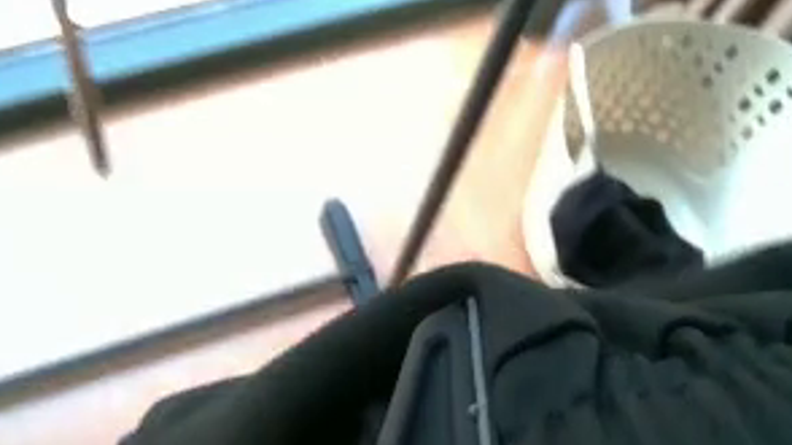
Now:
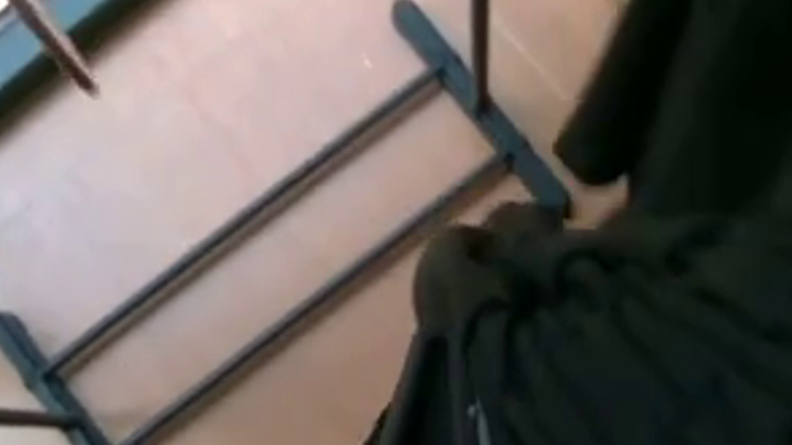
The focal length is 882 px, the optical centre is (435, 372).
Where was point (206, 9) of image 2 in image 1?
[141, 142]
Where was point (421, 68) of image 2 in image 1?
[332, 270]
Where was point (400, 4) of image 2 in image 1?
[332, 205]
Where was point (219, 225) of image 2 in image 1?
[74, 352]
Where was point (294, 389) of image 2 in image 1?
out of view
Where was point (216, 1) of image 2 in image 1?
[154, 138]
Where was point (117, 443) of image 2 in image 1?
out of view
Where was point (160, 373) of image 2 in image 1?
out of view
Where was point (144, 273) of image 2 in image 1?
out of view
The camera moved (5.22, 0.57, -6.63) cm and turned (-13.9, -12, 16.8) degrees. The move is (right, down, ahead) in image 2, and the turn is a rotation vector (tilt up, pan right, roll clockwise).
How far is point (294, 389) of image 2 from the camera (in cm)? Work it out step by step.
Same point in image 1: out of view, so can't triangulate
Depth by eye ≈ 123.1 cm
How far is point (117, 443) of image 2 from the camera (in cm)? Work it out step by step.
Same point in image 1: out of view, so can't triangulate
Depth by eye ≈ 123.5 cm
